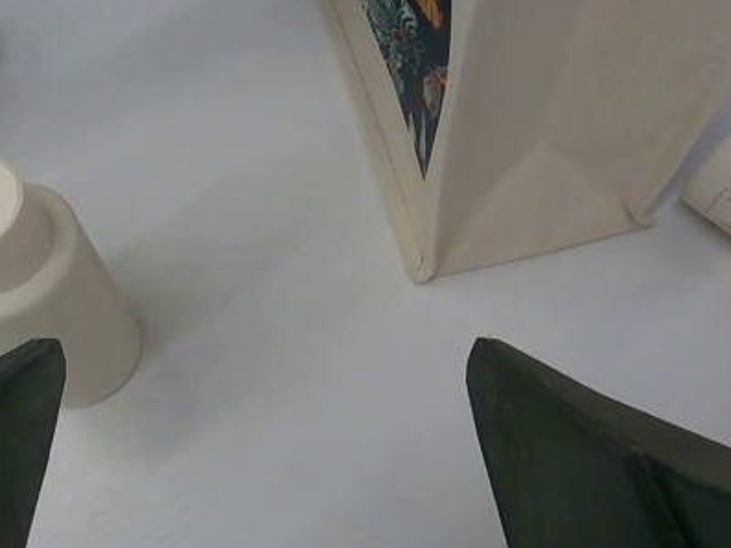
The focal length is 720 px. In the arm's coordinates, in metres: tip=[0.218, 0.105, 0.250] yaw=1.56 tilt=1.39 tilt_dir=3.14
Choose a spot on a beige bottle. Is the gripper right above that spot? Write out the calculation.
Beige bottle: at (24, 284)
Spot straight below the gripper: (293, 542)
Offset right in the image: about -0.106 m
Offset up in the image: about 0.083 m
Image right, in the arm's axes = (cos(yaw), sin(yaw)) = (cos(1.56), sin(1.56)) = (0.011, 1.000)
Image up, in the arm's axes = (-sin(yaw), cos(yaw)) = (-1.000, 0.011)
Move = offset right * image right + offset up * image up = -0.106 * (0.011, 1.000) + 0.083 * (-1.000, 0.011) = (-0.084, -0.105) m
New position = tip + move = (0.218, 0.105) + (-0.084, -0.105) = (0.134, 0.000) m
Length of the move = sqrt((-0.084)^2 + (-0.105)^2) = 0.134 m
Lined up (within 0.02 m)? 0.134 >= 0.02, so no
